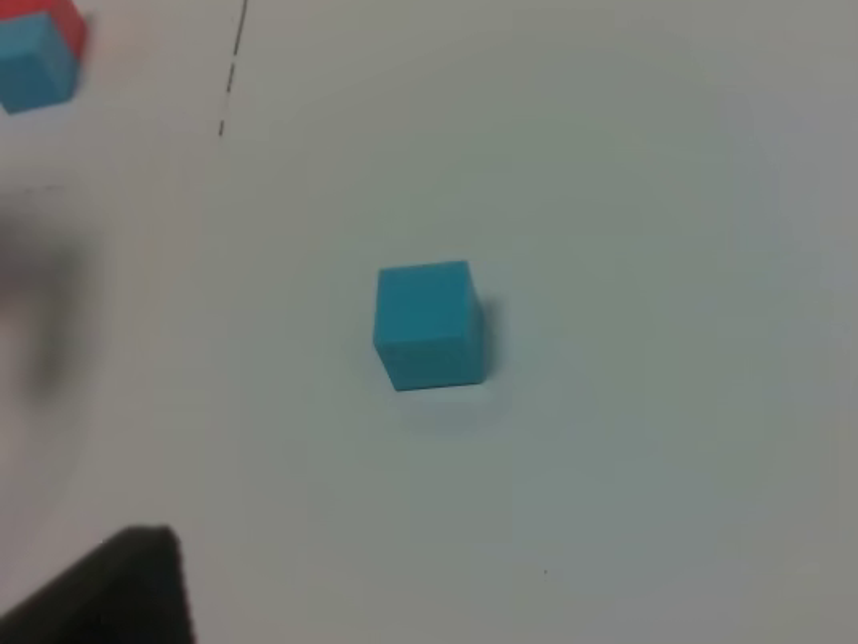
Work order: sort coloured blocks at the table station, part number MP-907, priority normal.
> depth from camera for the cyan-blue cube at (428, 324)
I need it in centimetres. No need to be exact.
40
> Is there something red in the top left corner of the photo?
Yes, there is.
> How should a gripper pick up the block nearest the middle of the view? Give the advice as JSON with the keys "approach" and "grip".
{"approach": "come down from above, with the jaws lined up with two opposite sides", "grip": "close gently on those two flat sides, then lift straight up"}
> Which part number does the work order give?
The work order gives part number MP-907.
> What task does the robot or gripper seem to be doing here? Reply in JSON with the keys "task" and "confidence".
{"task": "picking up or arranging coloured blocks on a flat surface", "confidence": "medium"}
